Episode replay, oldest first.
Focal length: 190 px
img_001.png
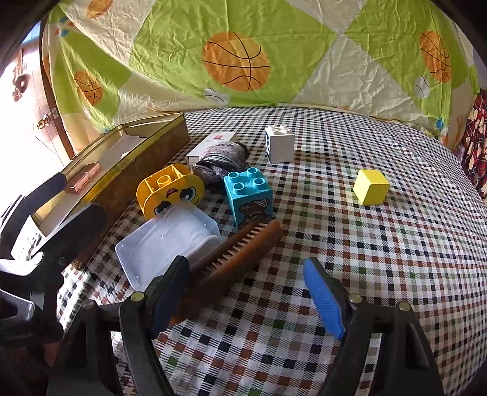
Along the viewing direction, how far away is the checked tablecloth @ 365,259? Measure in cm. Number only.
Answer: 12.4
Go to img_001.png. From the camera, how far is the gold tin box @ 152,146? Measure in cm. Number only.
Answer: 21.9
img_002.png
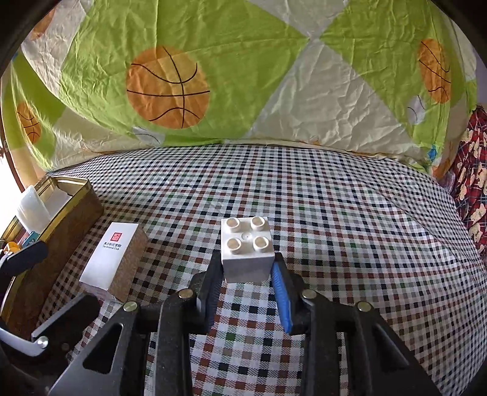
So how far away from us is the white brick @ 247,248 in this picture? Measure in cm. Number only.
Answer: 10.6
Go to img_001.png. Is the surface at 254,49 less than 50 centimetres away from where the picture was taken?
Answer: Yep
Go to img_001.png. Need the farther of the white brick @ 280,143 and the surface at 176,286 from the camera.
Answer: white brick @ 280,143
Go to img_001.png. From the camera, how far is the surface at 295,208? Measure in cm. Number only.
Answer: 17.1
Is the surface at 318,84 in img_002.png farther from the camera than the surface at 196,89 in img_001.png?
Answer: Nope
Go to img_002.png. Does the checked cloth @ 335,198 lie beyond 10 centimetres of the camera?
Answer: Yep
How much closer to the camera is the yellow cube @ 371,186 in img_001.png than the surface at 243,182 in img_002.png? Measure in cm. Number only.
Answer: 10.1
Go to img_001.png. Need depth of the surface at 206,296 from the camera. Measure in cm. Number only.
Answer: 10.4
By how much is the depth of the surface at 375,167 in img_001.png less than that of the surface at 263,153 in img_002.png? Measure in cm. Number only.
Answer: 9.8
